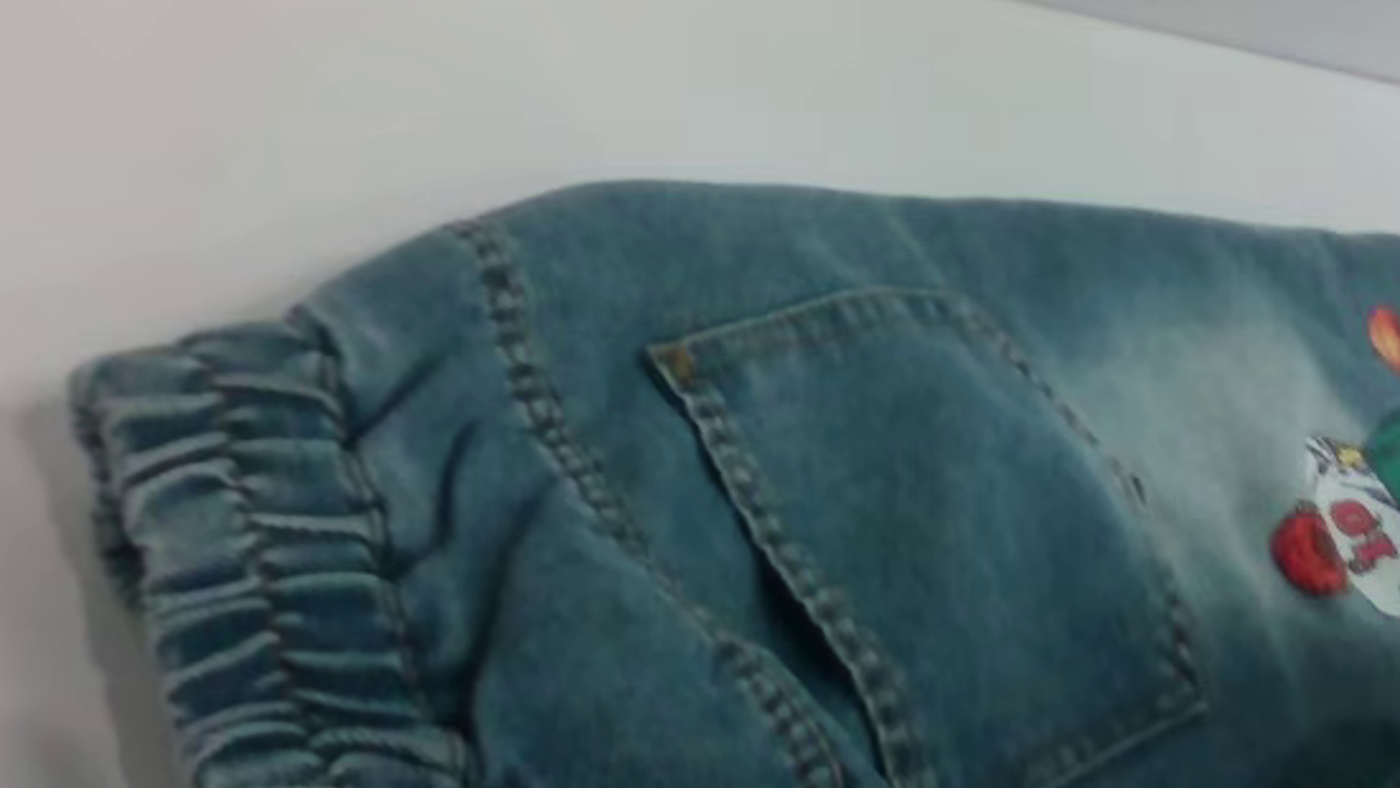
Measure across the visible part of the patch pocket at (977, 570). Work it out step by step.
Physical size ≈ 12.2 cm
Edge pixels: (826, 298), (1089, 771)
Size in pixels = √((1089 − 826)² + (771 − 298)²) = 541 px
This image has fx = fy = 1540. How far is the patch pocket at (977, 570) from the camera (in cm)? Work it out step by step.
Distance = focal length × physical size ÷ size in pixels = 1540 × 12.2 ÷ 541 = 34.7 cm
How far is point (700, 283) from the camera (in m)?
0.340
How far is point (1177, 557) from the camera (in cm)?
38.5
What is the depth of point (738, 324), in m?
0.340
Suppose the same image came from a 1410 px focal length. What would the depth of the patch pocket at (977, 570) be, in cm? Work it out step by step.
Distance = focal length × physical size ÷ size in pixels = 1410 × 12.2 ÷ 541 = 31.8 cm
